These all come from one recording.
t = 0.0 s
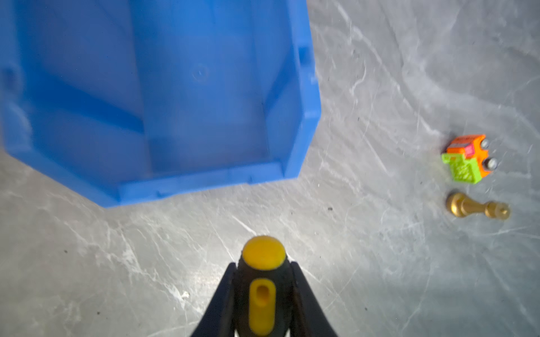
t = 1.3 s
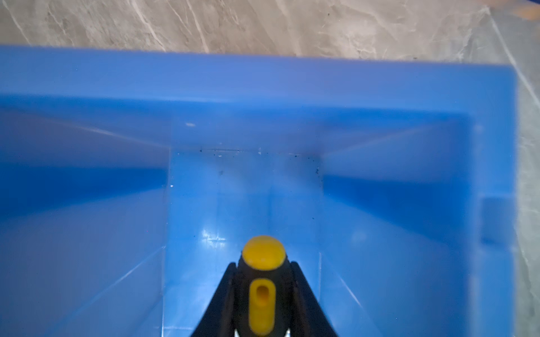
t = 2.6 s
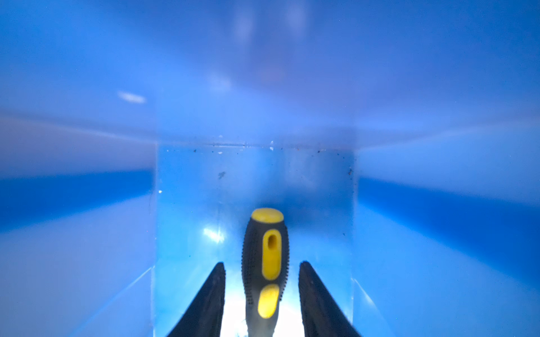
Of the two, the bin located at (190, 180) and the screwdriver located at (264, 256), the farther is the bin.
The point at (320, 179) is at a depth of 4.6 inches.
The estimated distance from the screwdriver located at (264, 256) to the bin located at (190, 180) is 2.5 inches.
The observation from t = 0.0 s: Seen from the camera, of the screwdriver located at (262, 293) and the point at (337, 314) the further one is the point at (337, 314).
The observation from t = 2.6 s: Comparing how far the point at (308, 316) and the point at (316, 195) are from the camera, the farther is the point at (316, 195).
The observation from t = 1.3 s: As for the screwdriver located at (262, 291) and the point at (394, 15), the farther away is the point at (394, 15).
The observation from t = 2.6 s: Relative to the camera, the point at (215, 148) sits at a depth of 4.7 inches.
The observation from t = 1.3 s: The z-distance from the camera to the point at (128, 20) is 6.3 inches.
